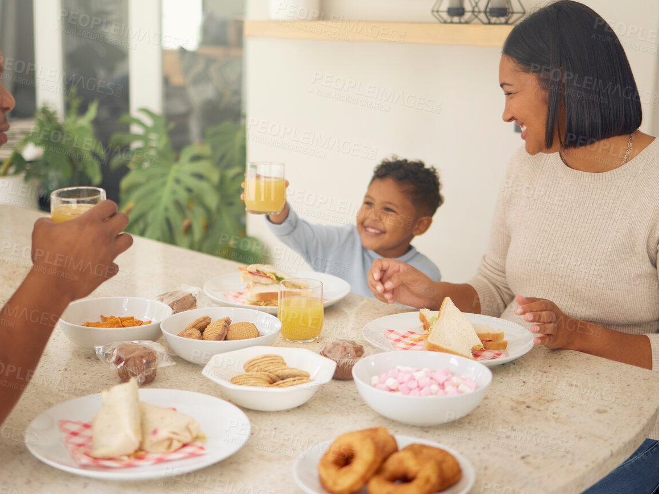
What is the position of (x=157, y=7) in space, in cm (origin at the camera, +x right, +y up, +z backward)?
(-96, 134, -432)

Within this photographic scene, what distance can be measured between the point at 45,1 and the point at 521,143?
3496 mm

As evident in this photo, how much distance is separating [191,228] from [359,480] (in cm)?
304

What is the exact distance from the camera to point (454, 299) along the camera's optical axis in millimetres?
1819

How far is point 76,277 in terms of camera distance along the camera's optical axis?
1.10 m

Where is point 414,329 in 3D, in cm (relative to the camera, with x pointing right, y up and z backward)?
(17, -17, -157)

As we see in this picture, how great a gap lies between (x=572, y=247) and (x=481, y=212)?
957 millimetres

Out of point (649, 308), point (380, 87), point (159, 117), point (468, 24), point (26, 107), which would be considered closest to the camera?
point (649, 308)

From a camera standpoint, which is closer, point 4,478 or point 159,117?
point 4,478

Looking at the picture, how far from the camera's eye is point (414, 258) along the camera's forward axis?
8.29 feet

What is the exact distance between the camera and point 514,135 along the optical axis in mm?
2641

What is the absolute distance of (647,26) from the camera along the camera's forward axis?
7.44 feet

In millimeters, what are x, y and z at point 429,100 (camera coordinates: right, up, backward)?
(362, 533, -2854)

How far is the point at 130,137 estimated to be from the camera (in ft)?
14.1

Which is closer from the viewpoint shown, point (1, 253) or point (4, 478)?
point (4, 478)

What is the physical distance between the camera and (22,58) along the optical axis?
5.02m

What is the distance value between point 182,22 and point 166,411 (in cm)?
354

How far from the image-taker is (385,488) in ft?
3.04

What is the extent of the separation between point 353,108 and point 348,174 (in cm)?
26

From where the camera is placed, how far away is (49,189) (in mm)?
4507

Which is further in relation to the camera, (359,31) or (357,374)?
(359,31)

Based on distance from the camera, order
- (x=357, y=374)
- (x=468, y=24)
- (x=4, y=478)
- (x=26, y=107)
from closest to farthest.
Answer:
1. (x=4, y=478)
2. (x=357, y=374)
3. (x=468, y=24)
4. (x=26, y=107)

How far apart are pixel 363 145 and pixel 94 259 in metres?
2.05
